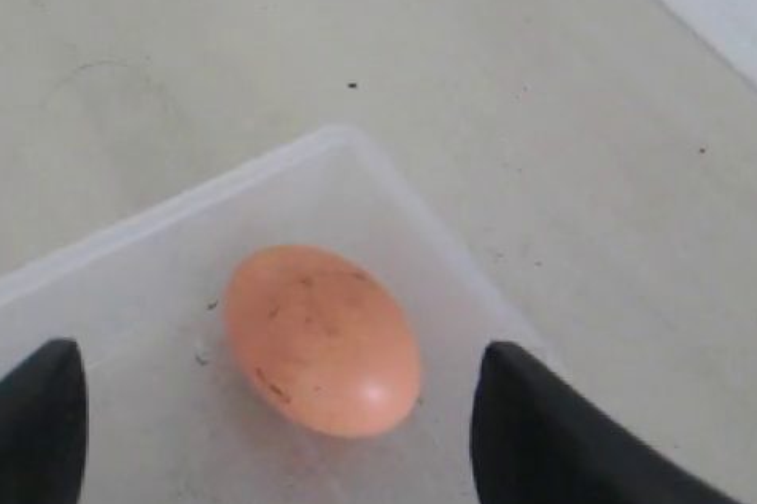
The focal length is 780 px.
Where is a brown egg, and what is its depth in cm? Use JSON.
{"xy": [322, 342], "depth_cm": 19.5}
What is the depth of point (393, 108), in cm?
28.9
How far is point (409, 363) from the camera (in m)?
0.19
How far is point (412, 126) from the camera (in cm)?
28.6
